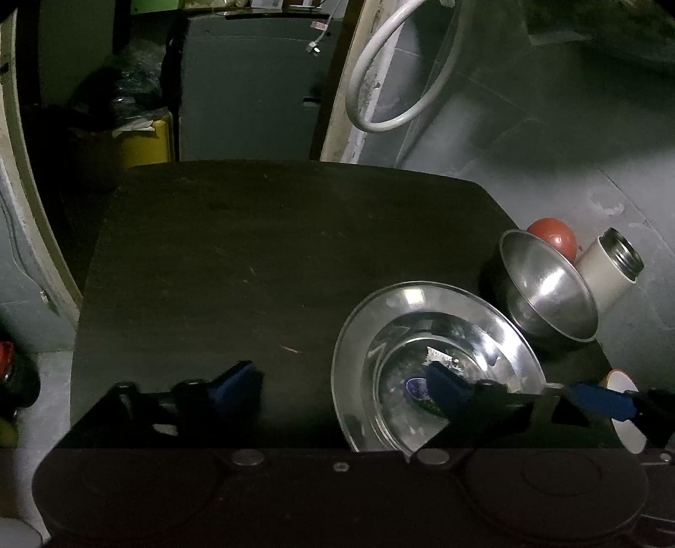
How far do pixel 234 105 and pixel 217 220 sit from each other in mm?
750

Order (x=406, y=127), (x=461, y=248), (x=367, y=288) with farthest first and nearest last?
(x=406, y=127), (x=461, y=248), (x=367, y=288)

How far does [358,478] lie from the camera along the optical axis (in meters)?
0.052

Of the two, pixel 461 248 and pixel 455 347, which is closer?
pixel 455 347

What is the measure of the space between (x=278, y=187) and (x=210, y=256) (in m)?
0.104

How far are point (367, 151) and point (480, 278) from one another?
457 mm

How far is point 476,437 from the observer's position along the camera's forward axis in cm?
6.8

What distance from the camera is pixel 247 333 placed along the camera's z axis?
16.3cm

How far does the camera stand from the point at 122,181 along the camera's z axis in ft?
0.683

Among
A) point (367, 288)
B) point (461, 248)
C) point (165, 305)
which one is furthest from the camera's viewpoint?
point (461, 248)

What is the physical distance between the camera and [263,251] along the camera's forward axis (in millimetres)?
205

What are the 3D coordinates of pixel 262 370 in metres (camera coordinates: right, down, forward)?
(-0.041, 0.041, 0.152)

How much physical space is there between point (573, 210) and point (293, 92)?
2.567 feet

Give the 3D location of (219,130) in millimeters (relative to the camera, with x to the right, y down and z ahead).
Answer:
(-369, -472, 791)

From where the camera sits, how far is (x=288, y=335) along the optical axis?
0.559 feet

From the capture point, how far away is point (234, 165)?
0.267 meters

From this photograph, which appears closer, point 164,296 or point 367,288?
point 164,296

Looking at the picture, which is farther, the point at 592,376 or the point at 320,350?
the point at 592,376

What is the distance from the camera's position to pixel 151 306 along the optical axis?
152 mm

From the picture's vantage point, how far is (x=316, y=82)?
752 millimetres

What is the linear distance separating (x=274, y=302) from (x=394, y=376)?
81 millimetres

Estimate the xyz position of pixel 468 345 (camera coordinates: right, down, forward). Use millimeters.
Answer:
(81, 37, 192)

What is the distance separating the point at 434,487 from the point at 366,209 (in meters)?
0.257
